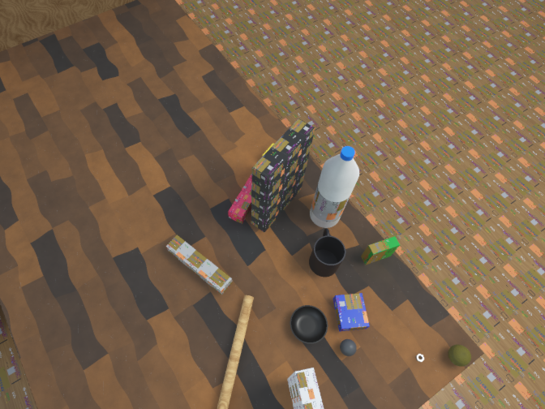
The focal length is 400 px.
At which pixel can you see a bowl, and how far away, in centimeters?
(309, 324), 101.8 centimeters

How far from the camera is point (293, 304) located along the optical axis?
1.043 m

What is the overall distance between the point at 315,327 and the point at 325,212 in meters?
0.298

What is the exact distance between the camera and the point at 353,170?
3.067ft

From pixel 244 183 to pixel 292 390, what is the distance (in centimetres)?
58.8

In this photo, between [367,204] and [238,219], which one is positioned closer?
[238,219]

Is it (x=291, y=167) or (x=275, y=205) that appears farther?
(x=275, y=205)

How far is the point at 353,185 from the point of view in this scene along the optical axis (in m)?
0.966

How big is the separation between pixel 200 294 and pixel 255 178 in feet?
1.164

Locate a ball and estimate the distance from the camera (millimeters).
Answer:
[348, 347], 963 millimeters

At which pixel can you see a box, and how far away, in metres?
(379, 250), 1.040 metres

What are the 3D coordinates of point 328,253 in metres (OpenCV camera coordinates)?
(0.155, 0.136, 1.112)

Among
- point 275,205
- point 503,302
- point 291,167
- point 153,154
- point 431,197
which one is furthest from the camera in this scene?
point 431,197

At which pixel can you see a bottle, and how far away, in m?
(334,188), 0.964 m

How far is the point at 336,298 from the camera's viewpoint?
1025 mm

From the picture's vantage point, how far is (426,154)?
212.7 centimetres

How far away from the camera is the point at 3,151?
1.220 m

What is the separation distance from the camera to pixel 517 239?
191.9 cm

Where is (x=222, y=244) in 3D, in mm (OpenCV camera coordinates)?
(-141, 113, 1111)

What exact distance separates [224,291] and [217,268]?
0.065 m

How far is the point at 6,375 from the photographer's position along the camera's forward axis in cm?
151.3
